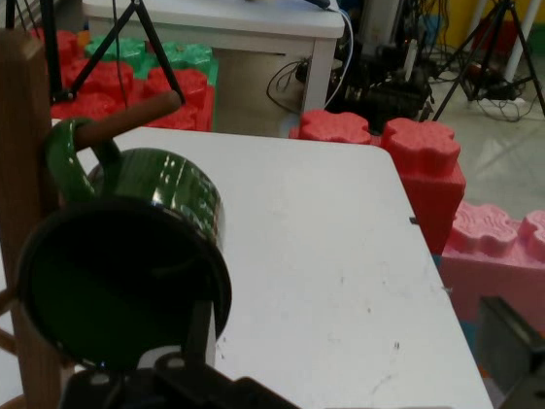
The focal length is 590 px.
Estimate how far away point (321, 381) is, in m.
0.51
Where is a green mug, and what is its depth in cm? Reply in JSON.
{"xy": [116, 268], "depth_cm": 31.8}
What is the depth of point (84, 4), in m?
1.34
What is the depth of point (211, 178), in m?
0.77
